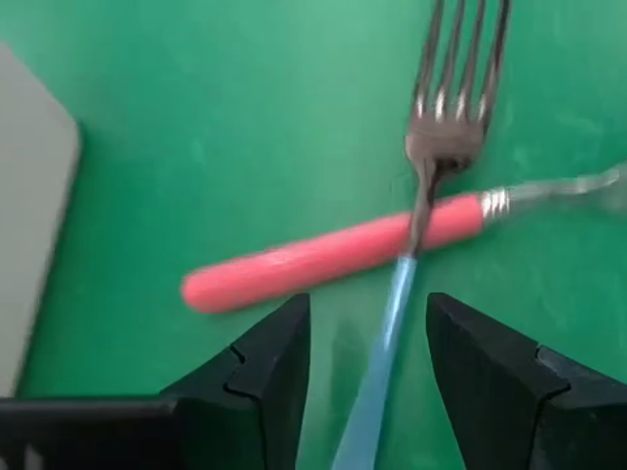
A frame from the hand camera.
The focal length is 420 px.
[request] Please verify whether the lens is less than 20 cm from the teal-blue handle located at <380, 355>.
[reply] yes
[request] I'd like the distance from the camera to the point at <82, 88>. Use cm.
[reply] Approximately 21.1 cm.
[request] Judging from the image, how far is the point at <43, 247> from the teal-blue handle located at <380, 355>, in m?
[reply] About 0.133 m apart.
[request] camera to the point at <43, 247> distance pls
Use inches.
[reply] 6.5 in or so.
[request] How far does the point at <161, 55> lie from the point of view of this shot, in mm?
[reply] Close to 209 mm.
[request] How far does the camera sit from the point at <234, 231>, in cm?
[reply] The camera is 15.9 cm from the point at <234, 231>.
